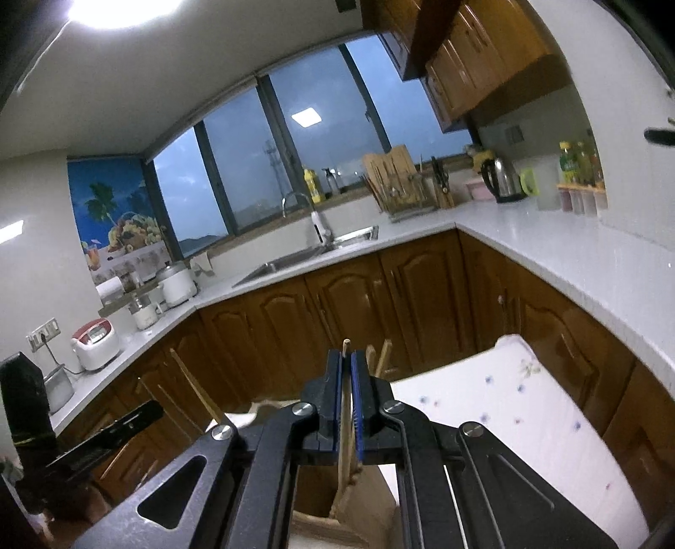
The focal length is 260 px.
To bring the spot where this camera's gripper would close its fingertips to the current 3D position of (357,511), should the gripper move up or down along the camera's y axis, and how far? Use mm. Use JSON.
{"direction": "down", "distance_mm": 115}

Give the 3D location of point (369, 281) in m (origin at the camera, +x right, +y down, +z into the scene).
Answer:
(0.113, -0.033, 1.037)

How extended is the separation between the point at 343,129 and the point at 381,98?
0.327 meters

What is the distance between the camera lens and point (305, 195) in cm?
144.2

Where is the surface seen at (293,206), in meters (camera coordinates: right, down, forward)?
(-0.300, -0.520, 1.542)

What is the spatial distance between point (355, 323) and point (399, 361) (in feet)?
0.905

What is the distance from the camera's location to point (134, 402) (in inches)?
28.57

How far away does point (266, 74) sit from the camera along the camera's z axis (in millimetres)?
1276

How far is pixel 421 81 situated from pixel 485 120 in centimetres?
45.6

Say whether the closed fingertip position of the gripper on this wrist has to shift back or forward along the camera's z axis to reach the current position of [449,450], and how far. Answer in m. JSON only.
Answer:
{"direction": "back", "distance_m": 0.073}

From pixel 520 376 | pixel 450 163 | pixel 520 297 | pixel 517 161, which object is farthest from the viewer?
pixel 450 163

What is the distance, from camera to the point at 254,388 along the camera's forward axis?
1.341 metres

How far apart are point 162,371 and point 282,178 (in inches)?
51.93

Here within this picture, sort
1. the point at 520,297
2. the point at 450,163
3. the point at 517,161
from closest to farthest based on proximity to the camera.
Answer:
the point at 520,297
the point at 517,161
the point at 450,163

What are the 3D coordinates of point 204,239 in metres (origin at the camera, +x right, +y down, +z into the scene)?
(-1.041, -0.382, 1.757)

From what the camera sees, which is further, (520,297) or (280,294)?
(280,294)

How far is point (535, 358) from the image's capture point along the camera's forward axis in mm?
302

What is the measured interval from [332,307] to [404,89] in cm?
139.9

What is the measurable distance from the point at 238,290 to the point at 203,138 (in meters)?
1.292

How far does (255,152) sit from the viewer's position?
1.500 metres

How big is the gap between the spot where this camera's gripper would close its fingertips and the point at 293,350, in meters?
1.123

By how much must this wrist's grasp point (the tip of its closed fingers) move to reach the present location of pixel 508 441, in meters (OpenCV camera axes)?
(0.187, 0.134, 0.082)

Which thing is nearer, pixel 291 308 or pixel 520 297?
pixel 520 297

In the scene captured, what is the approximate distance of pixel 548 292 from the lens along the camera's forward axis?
1.184ft

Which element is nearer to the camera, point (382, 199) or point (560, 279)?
point (560, 279)

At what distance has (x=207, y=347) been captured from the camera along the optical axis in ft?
4.083

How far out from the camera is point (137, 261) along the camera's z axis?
145.5cm
